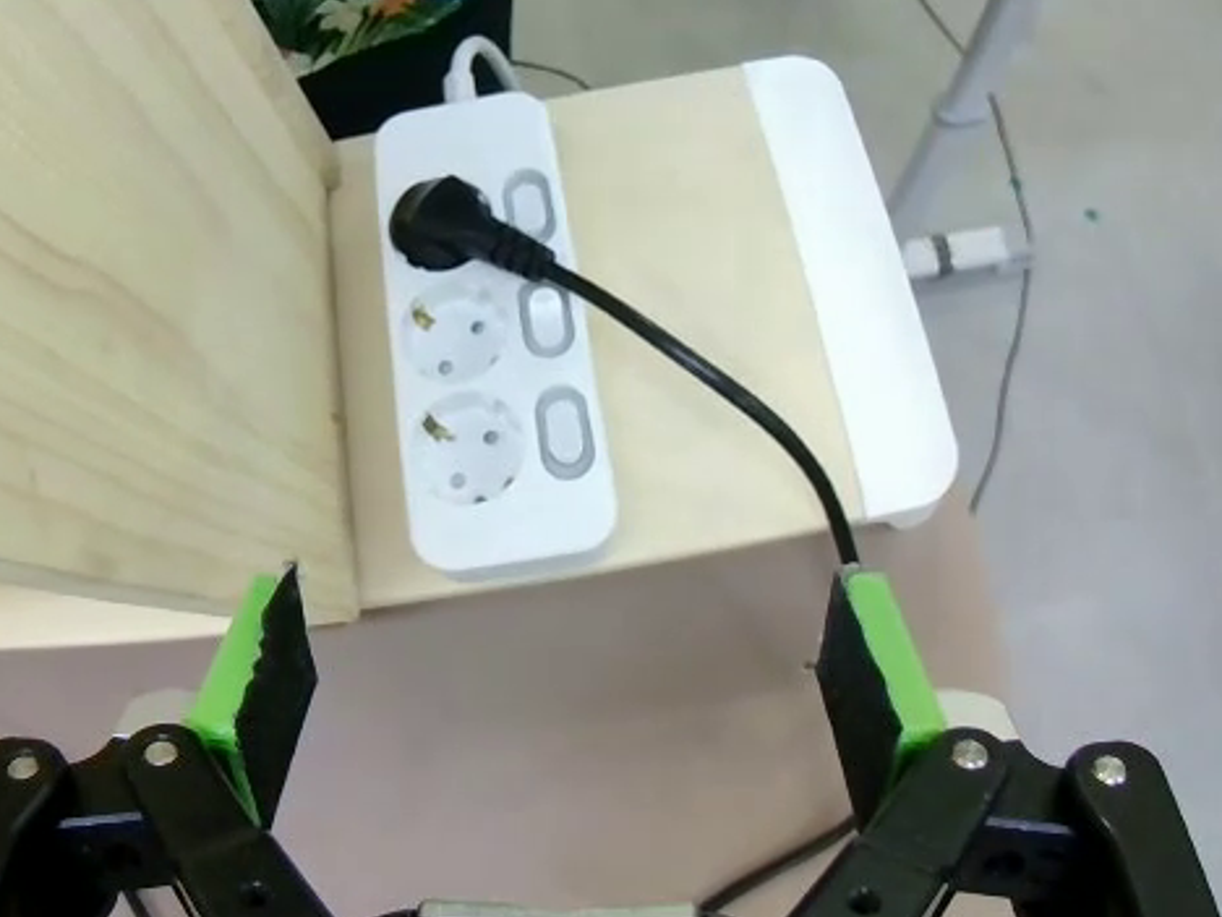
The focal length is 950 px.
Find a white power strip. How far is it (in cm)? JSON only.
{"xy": [510, 495], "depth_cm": 30.4}
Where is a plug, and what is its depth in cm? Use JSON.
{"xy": [447, 225], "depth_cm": 32.6}
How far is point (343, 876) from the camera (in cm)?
34.9
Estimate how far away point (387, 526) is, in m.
0.345
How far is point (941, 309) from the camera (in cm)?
130.9
